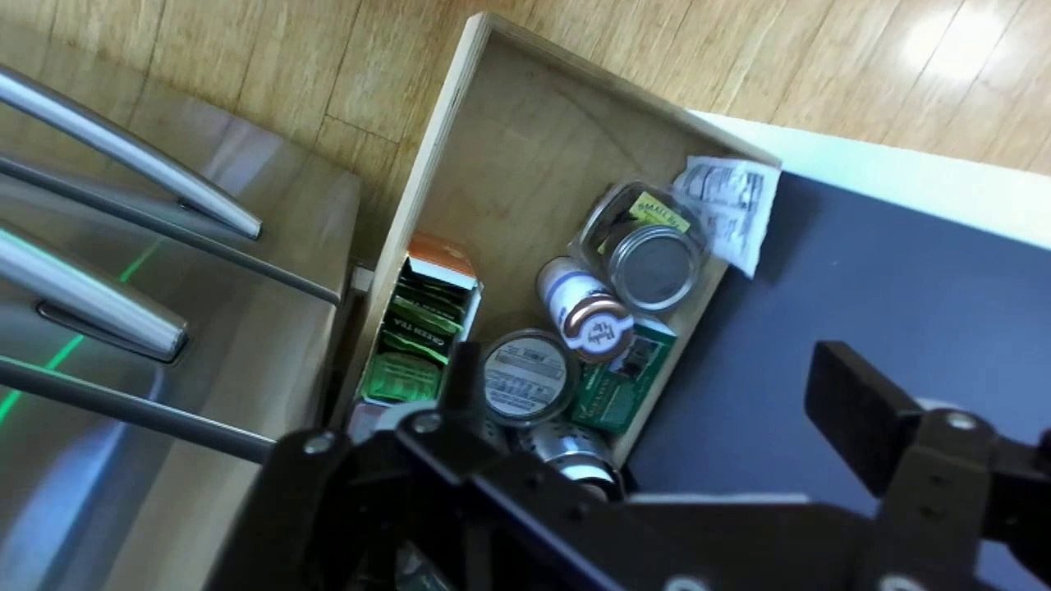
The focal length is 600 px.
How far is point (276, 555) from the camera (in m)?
0.083
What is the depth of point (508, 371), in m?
0.651
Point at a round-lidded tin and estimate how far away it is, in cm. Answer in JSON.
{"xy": [528, 376], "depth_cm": 65.9}
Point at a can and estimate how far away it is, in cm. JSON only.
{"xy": [584, 312], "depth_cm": 56.6}
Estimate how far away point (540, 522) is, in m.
0.083
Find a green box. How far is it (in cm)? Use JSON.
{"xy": [620, 386], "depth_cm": 66.7}
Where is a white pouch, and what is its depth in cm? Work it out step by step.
Position in the image: (735, 206)
Endpoints: (678, 201), (768, 224)
Apparent size = sqrt((768 - 678)**2 + (224 - 201)**2) = 93 px
True size ~ 9.8 cm
Depth = focal length * true size / apparent size = 600 * 9.8 / 93 = 63.2 cm
